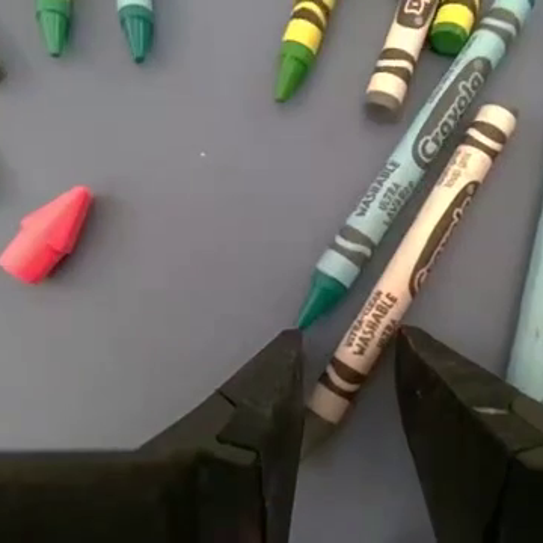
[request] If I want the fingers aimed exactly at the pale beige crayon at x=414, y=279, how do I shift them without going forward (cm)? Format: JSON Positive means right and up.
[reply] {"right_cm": 1.0, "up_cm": 1.9}
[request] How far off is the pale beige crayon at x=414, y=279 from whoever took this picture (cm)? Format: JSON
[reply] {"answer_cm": 9.8}
